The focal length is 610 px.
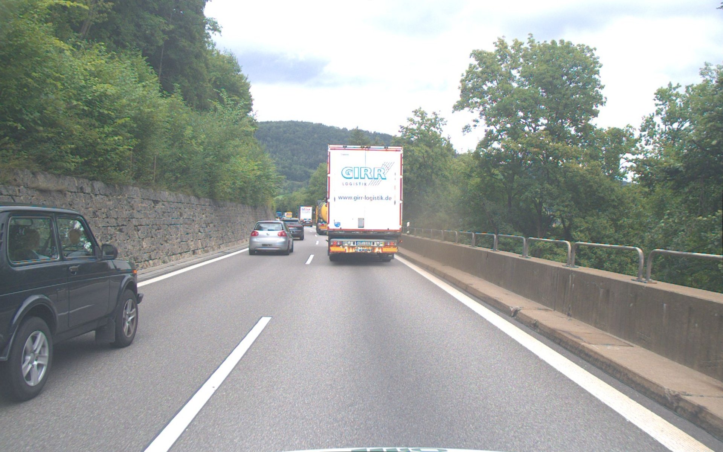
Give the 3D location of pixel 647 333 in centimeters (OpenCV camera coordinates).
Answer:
(327, 123, 710)

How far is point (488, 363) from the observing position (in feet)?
21.9

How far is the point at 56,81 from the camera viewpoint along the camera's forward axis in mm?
15045

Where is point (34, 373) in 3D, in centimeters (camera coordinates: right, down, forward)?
(-328, 141, 599)

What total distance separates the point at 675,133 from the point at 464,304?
3267 centimetres

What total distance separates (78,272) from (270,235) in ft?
63.7

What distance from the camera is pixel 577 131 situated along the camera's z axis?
102ft

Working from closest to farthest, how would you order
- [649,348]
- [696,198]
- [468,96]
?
[649,348], [696,198], [468,96]

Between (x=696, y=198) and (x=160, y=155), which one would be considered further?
(x=160, y=155)

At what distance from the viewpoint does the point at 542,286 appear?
35.6 feet

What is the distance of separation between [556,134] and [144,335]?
26.3 meters

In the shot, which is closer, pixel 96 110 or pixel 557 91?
pixel 96 110

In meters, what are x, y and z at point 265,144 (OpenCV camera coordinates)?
(-8.34, -6.06, 49.66)

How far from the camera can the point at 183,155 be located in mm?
24928

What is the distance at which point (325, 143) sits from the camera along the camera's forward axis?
1982 cm

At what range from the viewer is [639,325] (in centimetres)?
733

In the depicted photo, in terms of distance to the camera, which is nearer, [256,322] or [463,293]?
[256,322]

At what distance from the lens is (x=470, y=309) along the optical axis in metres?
10.7

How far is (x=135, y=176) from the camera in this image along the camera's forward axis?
19.5 meters

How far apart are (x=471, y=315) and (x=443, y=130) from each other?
45.6m

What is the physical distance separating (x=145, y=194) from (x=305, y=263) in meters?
5.85

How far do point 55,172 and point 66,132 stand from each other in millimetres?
890

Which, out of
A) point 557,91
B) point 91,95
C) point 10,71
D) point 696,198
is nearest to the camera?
point 10,71
